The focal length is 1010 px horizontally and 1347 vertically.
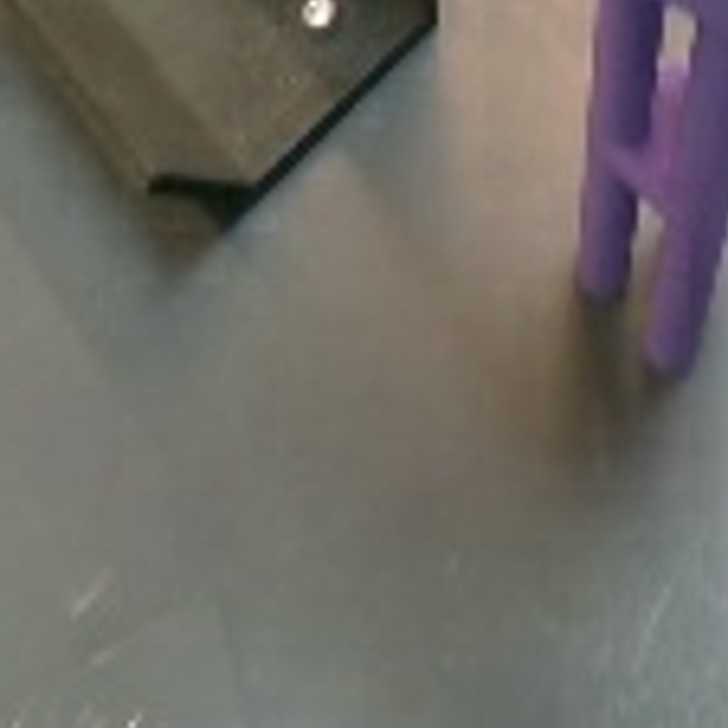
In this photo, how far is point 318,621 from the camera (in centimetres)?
26.4

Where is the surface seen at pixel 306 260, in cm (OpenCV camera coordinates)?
(-1.6, -2.3, 30.1)

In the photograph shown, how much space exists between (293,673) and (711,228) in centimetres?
13.0

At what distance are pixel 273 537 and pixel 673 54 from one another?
16.8 centimetres

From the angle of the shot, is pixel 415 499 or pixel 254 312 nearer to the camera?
pixel 415 499

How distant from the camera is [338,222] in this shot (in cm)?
30.5

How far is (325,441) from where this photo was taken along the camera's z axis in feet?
0.921

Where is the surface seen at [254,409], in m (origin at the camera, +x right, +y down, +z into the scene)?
(-0.029, 0.008, 0.287)

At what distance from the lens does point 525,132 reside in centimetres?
30.9

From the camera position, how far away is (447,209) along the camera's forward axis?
302mm

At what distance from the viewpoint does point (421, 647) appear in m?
0.257

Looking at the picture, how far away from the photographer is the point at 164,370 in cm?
29.4

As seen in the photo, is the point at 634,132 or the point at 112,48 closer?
the point at 634,132

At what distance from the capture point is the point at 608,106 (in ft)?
0.747

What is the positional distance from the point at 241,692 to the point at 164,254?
0.101 m

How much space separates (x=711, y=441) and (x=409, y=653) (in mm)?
90

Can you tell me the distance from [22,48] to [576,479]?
0.212m

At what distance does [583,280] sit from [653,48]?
7.9 centimetres

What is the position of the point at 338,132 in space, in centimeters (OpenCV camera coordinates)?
(-0.8, -5.5, 31.7)

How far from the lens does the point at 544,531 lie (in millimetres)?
263

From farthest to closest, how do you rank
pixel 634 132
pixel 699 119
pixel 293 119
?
1. pixel 293 119
2. pixel 634 132
3. pixel 699 119

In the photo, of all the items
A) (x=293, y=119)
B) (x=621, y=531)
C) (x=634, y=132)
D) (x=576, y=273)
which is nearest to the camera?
(x=634, y=132)
